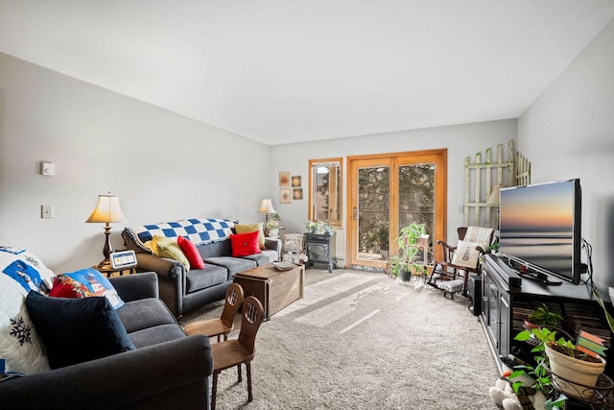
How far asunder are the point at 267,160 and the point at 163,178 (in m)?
2.52

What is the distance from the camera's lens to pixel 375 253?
5105 millimetres

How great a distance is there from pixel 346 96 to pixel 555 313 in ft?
8.92

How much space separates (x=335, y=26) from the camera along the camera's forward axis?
194 centimetres

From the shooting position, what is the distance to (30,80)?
2531mm

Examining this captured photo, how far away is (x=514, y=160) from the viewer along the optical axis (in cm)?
395

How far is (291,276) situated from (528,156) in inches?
132

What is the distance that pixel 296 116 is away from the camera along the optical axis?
13.0 ft

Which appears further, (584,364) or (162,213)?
(162,213)

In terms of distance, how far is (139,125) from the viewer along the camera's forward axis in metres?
3.46

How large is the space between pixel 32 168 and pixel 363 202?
4555 mm

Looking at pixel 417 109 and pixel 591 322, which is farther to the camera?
pixel 417 109

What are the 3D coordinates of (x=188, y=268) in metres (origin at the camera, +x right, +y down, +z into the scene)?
(-1.31, 0.70, 2.98)

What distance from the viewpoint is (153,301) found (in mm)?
2057

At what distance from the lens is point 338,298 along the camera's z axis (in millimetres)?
3521

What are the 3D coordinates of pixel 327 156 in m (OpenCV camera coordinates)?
(0.42, -0.97, 5.41)

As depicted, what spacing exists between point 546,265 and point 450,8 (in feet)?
6.30

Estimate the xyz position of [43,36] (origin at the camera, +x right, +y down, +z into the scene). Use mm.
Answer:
(-2065, -1316, 2107)

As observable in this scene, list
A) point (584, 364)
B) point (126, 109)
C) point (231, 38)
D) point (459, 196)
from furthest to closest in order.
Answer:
point (459, 196) > point (126, 109) > point (231, 38) > point (584, 364)

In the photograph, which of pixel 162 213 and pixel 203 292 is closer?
pixel 203 292

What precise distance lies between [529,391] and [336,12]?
2.59 meters

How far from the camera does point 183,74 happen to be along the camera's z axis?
268cm

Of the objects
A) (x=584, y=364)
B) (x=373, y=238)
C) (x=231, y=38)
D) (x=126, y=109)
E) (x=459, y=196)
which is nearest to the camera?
(x=584, y=364)
